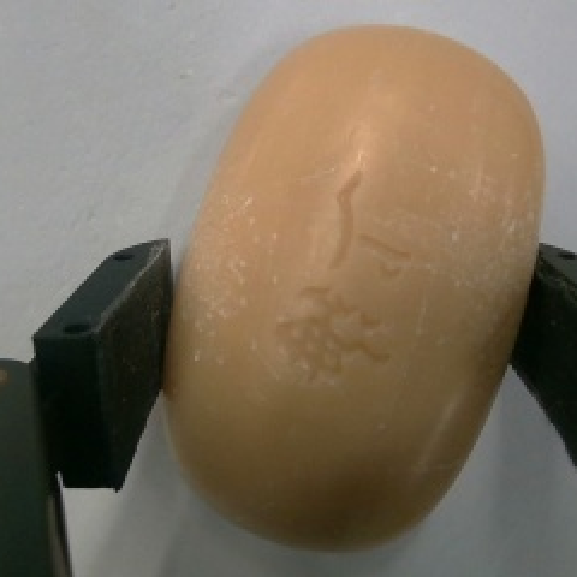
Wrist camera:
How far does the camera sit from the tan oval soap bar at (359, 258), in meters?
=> 0.076 meters.
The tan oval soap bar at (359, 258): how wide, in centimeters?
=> 5.4 centimeters.
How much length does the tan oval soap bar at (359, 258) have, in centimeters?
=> 8.7 centimeters.
